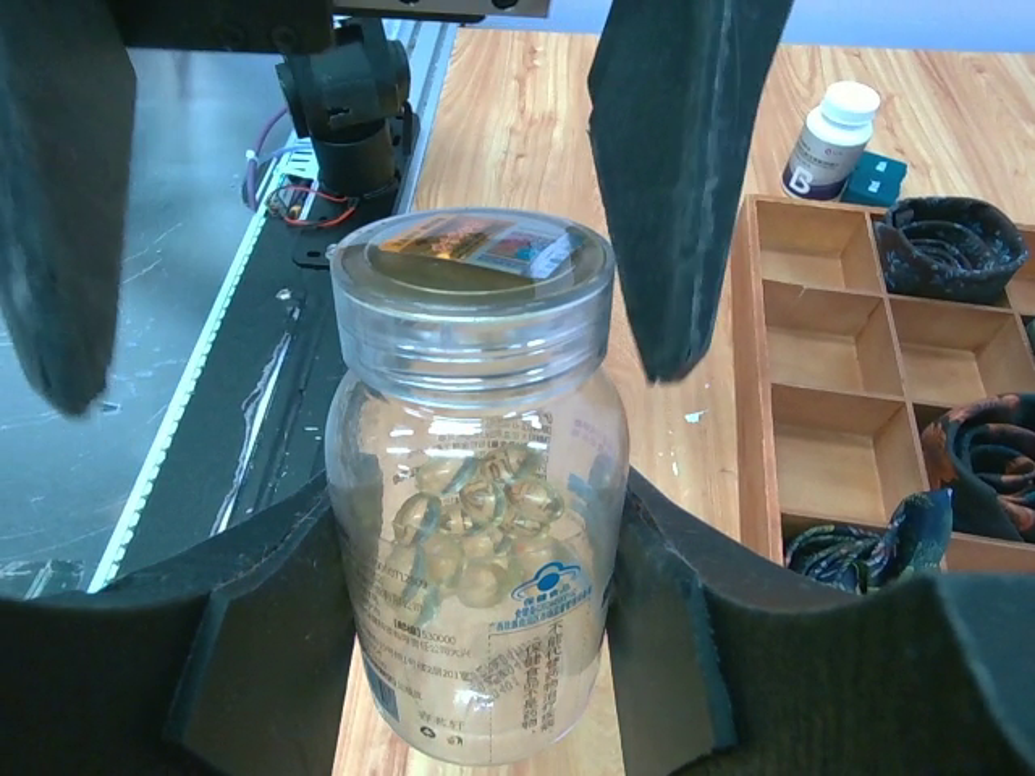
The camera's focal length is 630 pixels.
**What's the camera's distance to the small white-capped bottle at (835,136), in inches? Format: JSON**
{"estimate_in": 19}

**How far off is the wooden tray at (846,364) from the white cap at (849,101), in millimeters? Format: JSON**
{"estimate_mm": 204}

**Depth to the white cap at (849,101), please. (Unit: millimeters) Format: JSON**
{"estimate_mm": 472}

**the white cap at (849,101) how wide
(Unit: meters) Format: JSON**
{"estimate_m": 0.04}

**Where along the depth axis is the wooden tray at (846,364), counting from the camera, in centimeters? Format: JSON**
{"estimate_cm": 44}

